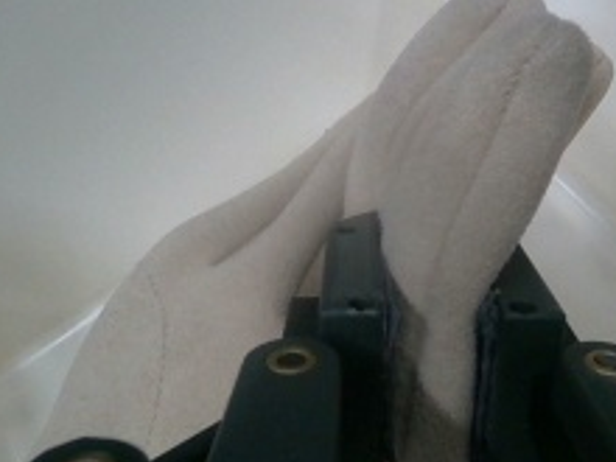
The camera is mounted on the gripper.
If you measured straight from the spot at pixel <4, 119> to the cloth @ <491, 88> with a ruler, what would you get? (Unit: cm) ~14.9 cm
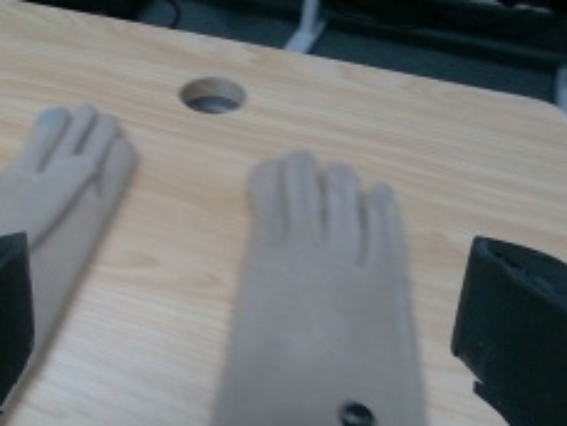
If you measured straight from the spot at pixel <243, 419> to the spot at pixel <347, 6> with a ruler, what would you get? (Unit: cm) ~189.8 cm
